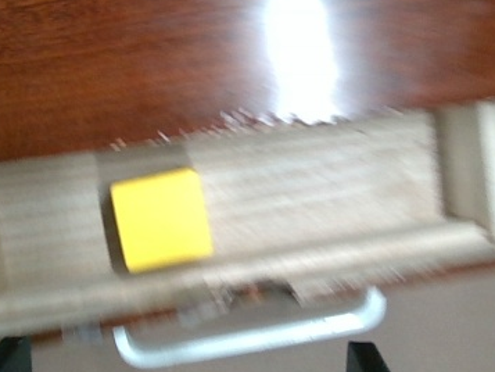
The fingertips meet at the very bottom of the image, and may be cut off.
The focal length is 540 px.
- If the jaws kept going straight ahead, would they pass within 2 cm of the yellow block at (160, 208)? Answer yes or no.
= No.
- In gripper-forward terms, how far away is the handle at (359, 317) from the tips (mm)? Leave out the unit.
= 165
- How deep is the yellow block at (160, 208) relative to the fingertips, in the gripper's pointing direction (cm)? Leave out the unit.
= 17.3
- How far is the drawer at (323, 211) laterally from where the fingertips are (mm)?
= right by 75
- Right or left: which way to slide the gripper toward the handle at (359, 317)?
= right
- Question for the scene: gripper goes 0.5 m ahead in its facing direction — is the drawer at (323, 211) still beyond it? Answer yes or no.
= No.
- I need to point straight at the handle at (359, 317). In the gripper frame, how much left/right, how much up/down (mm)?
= right by 94, down by 59
